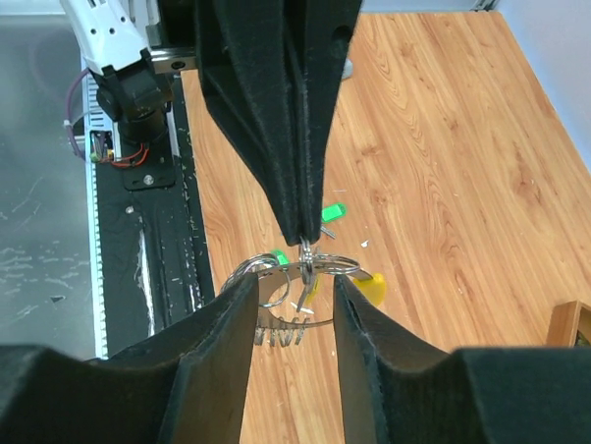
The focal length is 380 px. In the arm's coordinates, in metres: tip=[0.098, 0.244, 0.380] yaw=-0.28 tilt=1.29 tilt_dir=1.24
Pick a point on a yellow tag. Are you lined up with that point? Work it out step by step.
Yellow tag: at (374, 287)
Spot straight below the gripper: (250, 364)
Offset right in the image: about 0.047 m
Offset up in the image: about 0.011 m
Image right, in the arm's axes = (cos(yaw), sin(yaw)) = (cos(-0.28), sin(-0.28)) = (0.961, -0.276)
Image up, in the arm's axes = (-sin(yaw), cos(yaw)) = (0.276, 0.961)
Move = offset right * image right + offset up * image up = 0.047 * (0.961, -0.276) + 0.011 * (0.276, 0.961) = (0.048, -0.002) m
Goal = tip + move = (0.098, 0.244) + (0.048, -0.002) = (0.146, 0.242) m
Length of the move = sqrt(0.048^2 + (-0.002)^2) = 0.048 m
Lined up (within 0.02 m)? 0.048 >= 0.02, so no
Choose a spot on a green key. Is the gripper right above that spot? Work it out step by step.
Green key: at (335, 211)
Spot straight below the gripper: (250, 364)
Offset right in the image: about 0.112 m
Offset up in the image: about 0.223 m
Image right, in the arm's axes = (cos(yaw), sin(yaw)) = (cos(-0.28), sin(-0.28)) = (0.961, -0.276)
Image up, in the arm's axes = (-sin(yaw), cos(yaw)) = (0.276, 0.961)
Move = offset right * image right + offset up * image up = 0.112 * (0.961, -0.276) + 0.223 * (0.276, 0.961) = (0.169, 0.183) m
Goal = tip + move = (0.098, 0.244) + (0.169, 0.183) = (0.267, 0.427) m
Length of the move = sqrt(0.169^2 + 0.183^2) = 0.249 m
Lined up (within 0.02 m)? 0.249 >= 0.02, so no
